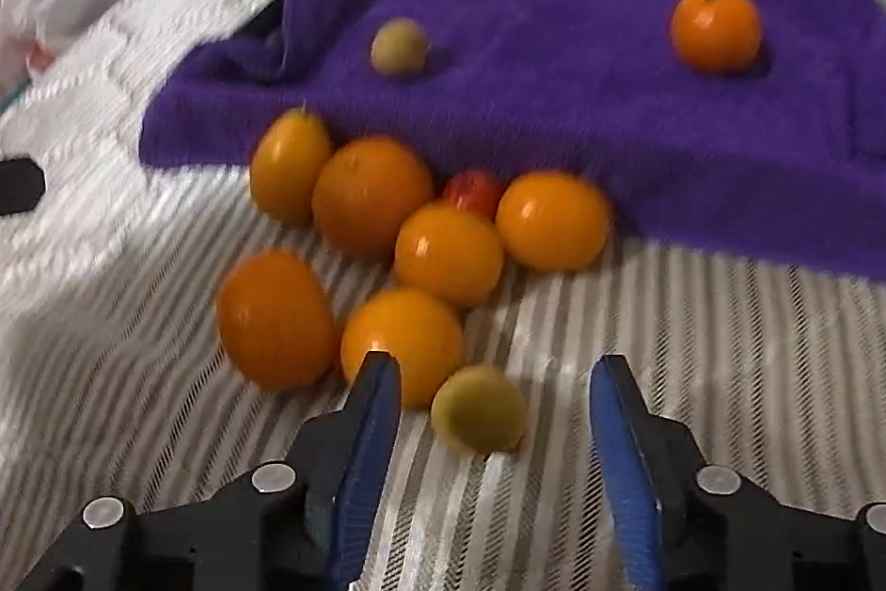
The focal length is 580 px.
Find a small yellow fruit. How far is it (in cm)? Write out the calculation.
Location: (480, 407)
Edges: (433, 402), (525, 417)
Size in the image = sqrt((525 - 433)^2 + (417 - 402)^2) = 93 px
Physical size ≈ 2.4 cm
Depth = focal length * physical size / size in the image = 580 * 2.4 / 93 = 15.0 cm
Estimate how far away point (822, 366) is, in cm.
15.7
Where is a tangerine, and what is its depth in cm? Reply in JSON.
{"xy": [276, 322], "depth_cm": 15.1}
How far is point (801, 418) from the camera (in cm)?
14.7
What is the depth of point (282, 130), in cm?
20.3
